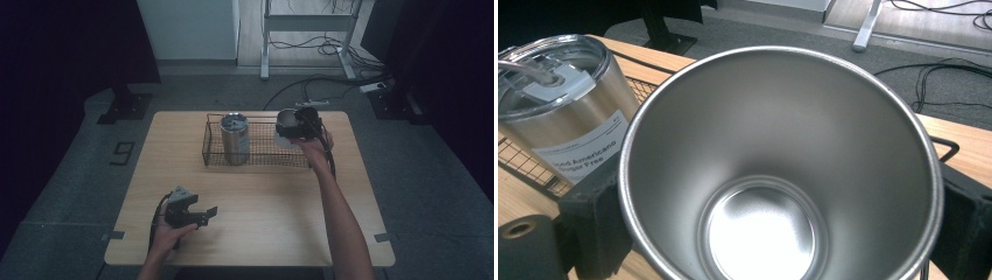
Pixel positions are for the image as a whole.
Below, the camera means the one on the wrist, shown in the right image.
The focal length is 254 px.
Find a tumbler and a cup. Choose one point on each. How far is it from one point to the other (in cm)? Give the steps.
Tumbler: pixel (562, 110), depth ≈ 15.0 cm
Cup: pixel (778, 169), depth ≈ 11.1 cm
Gap in the image plane ≈ 12.7 cm
Depth gap = 15.0 - 11.1 = 3.9 cm
Distance = √(gap in the image plane² + depth gap²) = √(12.7² + 3.9²) = 13.3 cm
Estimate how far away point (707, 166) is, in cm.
10.0
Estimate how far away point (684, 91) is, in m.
0.082
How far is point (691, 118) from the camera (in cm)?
8.8
